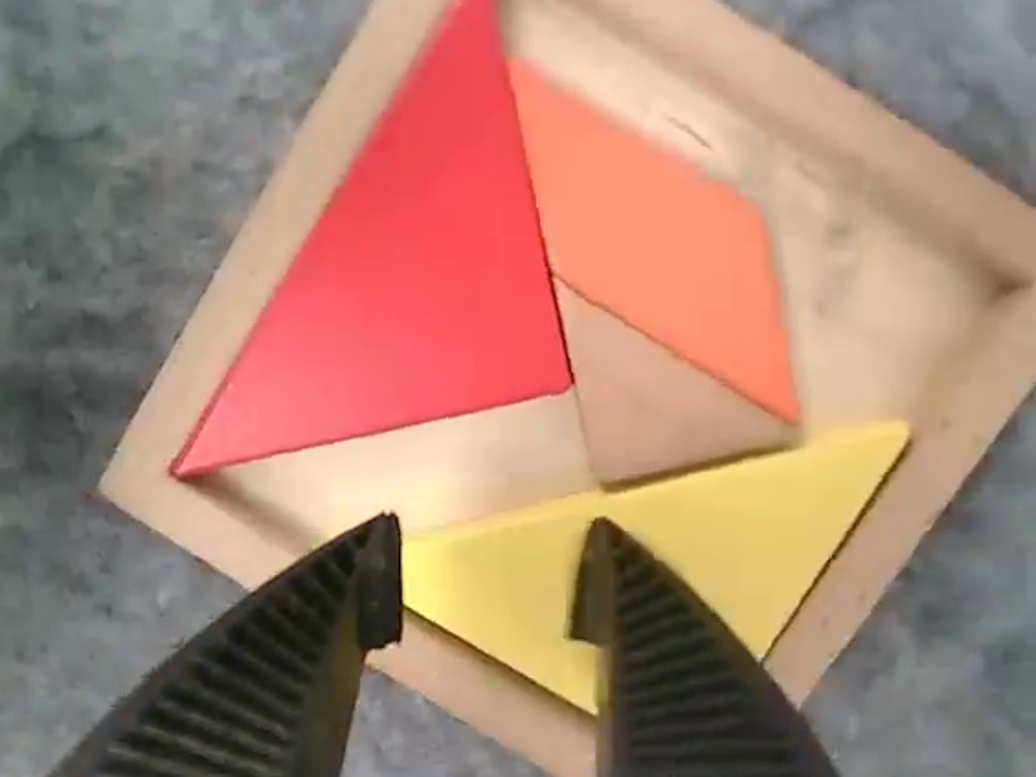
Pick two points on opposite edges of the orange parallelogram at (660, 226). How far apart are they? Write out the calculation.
Physical size ≈ 2.7 cm
Opposite edges: (608, 311), (697, 169)
Apparent size = √((697 − 608)² + (311 − 169)²) = 168 px
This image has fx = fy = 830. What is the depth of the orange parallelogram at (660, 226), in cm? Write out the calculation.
Distance from the camera = focal length × physical size / apparent size = 830 × 2.7 / 168 = 13.3 cm
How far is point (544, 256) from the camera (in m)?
0.141
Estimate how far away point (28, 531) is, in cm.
15.7
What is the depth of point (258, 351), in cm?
14.4
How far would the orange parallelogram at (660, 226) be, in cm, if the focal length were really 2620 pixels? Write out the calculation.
Distance from the camera = focal length × physical size / apparent size = 2620 × 2.7 / 168 = 42.1 cm
